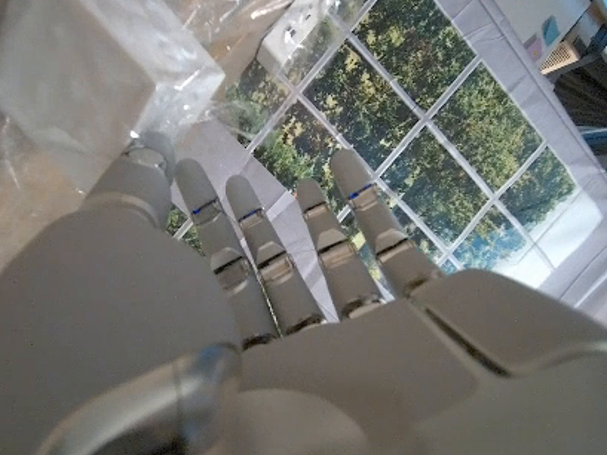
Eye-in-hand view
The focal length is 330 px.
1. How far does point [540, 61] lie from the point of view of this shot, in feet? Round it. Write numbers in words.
five feet
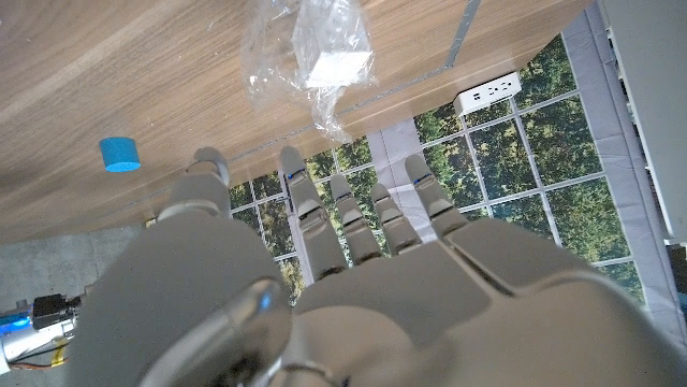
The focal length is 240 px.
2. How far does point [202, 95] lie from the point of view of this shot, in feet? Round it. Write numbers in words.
one foot
